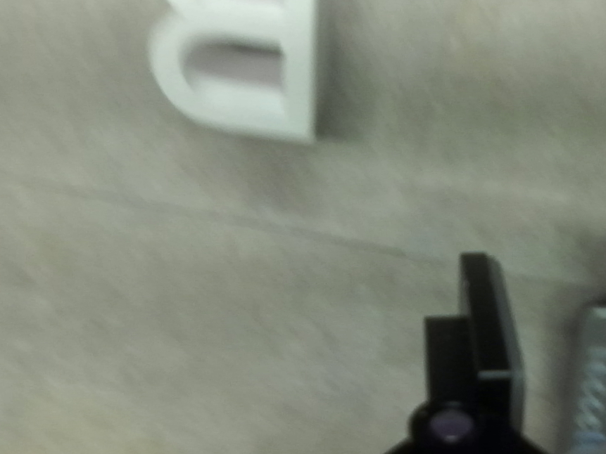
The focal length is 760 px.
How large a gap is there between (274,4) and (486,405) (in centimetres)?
15.1

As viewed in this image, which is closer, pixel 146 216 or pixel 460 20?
pixel 460 20

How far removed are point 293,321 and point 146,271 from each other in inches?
2.68

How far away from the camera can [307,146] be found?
0.29 meters

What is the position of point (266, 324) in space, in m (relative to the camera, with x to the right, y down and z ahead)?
(-0.016, 0.045, 0.359)

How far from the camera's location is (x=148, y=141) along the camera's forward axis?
1.007ft

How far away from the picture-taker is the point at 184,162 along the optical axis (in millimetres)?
310

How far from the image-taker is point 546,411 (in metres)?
0.36

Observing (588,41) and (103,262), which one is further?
(103,262)

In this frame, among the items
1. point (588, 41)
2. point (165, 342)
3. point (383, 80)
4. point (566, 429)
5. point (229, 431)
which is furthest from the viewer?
point (229, 431)

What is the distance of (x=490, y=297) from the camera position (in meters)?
0.12

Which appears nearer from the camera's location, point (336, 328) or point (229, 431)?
point (336, 328)

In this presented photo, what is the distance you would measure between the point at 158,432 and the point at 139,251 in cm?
13.3

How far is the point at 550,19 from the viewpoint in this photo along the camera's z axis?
244 mm

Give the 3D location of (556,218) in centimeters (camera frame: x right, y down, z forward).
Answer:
(10.1, -0.4, 29.1)

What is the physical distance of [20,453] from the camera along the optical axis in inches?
18.32

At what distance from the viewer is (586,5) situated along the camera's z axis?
0.24 meters

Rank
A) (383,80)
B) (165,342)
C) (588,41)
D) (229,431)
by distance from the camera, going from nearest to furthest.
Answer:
(588,41) → (383,80) → (165,342) → (229,431)

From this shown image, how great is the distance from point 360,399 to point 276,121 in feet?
0.61

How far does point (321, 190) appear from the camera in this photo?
0.30 meters

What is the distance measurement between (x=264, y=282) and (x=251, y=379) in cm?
6.9

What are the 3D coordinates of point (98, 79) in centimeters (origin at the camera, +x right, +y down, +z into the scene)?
(-7.2, -5.3, 29.4)

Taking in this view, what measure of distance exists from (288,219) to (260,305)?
0.05 m
